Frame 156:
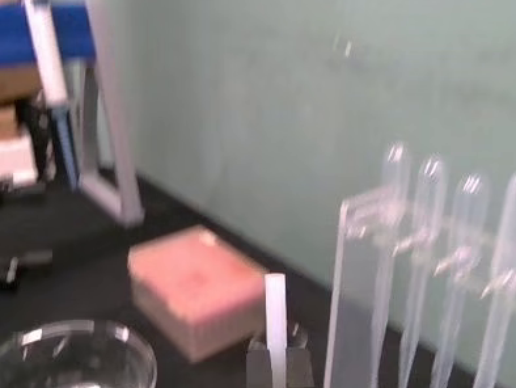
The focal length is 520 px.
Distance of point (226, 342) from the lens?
Roughly 45 cm.
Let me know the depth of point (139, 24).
Estimated at 125 cm.
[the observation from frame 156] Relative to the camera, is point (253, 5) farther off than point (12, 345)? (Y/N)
Y
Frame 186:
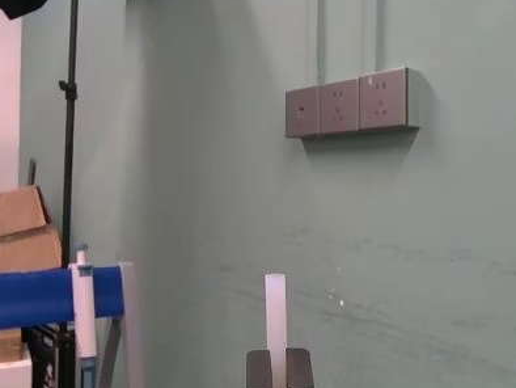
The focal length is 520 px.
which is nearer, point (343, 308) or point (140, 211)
Point (343, 308), by the look of it.
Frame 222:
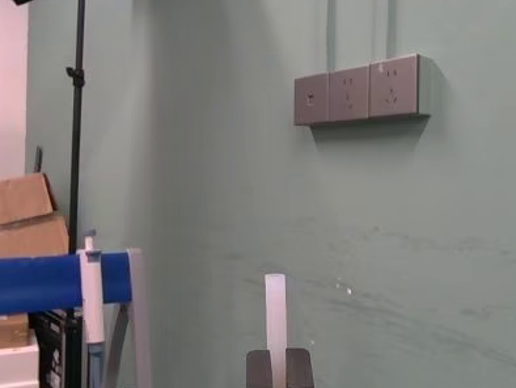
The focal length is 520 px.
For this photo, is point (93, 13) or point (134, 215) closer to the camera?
It's point (134, 215).
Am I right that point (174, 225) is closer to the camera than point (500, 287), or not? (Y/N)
N
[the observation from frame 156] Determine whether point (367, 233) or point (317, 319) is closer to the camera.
Point (367, 233) is nearer.
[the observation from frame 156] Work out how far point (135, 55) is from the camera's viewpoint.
Depth: 131 cm.
